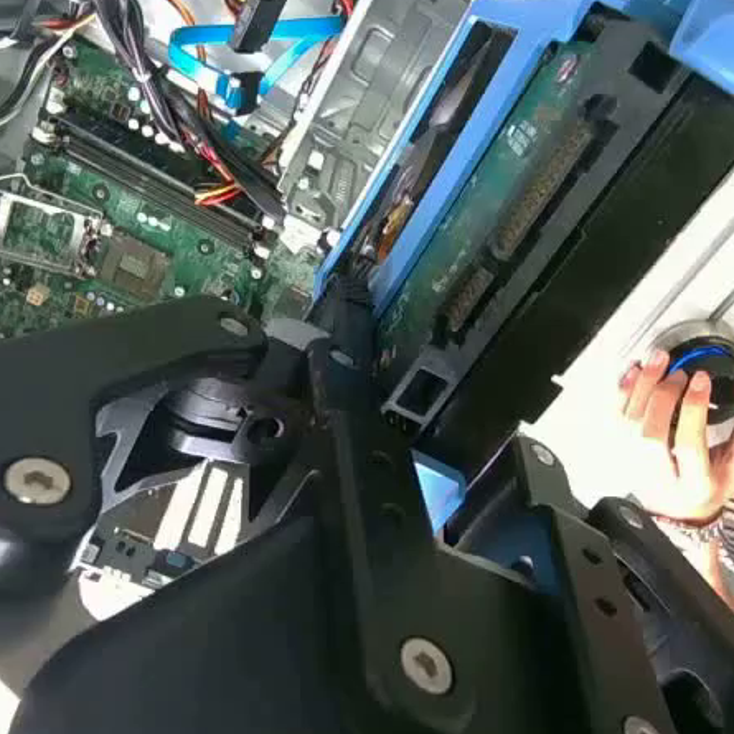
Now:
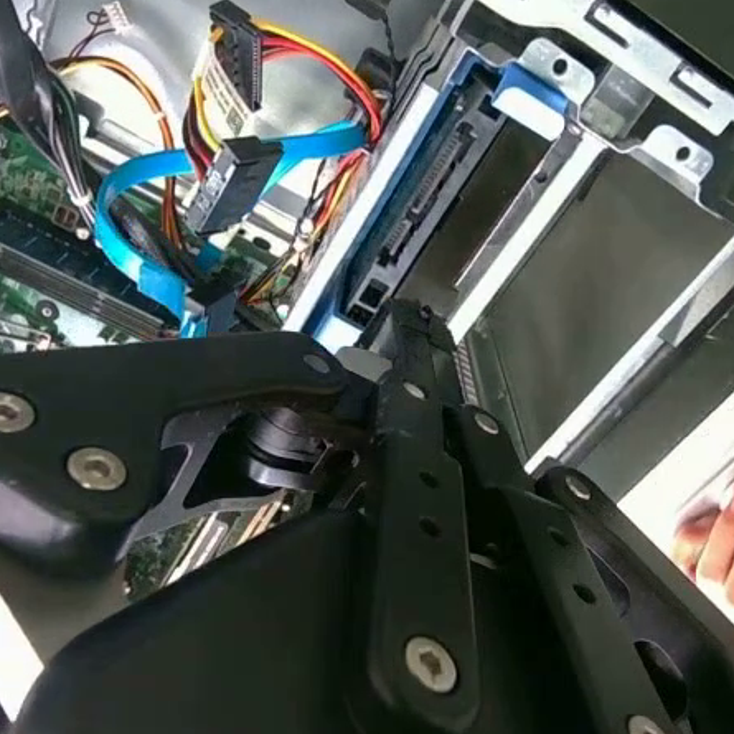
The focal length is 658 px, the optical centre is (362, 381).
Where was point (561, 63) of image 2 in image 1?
out of view
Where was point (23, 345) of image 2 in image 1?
[82, 220]
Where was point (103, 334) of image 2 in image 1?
[143, 210]
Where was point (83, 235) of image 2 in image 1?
[133, 125]
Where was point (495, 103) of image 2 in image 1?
out of view
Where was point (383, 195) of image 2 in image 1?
[352, 43]
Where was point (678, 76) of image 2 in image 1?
out of view
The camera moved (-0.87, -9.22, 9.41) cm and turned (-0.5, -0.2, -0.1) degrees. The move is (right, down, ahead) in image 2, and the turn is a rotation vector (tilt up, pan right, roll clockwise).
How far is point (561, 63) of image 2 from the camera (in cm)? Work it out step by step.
In image 1: out of view, so can't triangulate
Depth by eye ≈ 14.3 cm
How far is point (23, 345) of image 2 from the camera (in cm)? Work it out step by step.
In image 1: (82, 220)
Lens distortion: small
Without the rotation = (82, 220) rotated by (0.5, 0.2, 0.1) degrees = (84, 214)
Shift in y = 214 − 345 = -131 px
Pixels from centre = 214 − 381 = -167 px
Depth = (focal length × move down − pixels from centre × move ahead) / shift = (658 × (-9.22) − (-167) × 9.41) / (-131) = (-6066.76 − (-1571.47)) / (-131) = -4495.29 / (-131) = 34.3 cm
